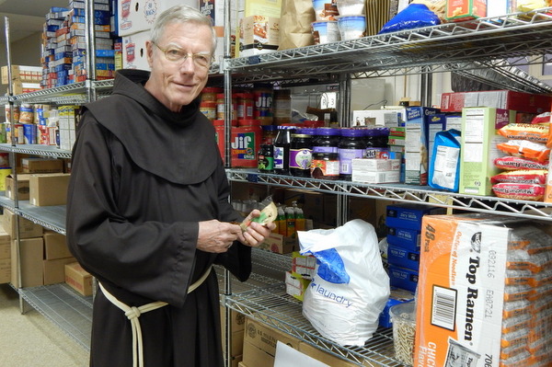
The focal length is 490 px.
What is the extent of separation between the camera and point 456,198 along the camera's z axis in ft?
4.39

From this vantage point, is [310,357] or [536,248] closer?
[536,248]

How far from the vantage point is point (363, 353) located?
1.62 meters

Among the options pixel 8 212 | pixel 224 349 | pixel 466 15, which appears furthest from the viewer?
pixel 8 212

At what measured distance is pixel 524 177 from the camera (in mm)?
1185

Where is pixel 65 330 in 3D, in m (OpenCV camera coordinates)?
(-1.44, 1.01, 3.38)

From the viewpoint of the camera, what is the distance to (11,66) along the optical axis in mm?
4215

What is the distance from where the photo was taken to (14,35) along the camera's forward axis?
8688 mm

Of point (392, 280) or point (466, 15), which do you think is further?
point (392, 280)

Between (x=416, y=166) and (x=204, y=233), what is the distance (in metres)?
0.69

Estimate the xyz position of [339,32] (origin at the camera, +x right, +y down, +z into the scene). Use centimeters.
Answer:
(21, -51, 166)

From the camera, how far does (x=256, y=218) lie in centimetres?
165

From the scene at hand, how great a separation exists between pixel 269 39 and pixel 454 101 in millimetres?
825

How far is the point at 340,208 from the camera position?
2.34 m

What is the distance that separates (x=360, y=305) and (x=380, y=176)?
0.42m

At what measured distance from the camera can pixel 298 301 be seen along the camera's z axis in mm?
2115

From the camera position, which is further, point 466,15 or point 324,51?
point 324,51

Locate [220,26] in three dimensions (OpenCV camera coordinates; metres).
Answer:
(-0.25, -0.71, 2.25)

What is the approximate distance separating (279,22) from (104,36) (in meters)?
1.56

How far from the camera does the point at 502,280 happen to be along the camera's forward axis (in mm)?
1166

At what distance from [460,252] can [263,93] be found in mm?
1434

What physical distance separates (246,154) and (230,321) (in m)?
0.75

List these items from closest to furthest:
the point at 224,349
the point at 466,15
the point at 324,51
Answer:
the point at 466,15, the point at 324,51, the point at 224,349
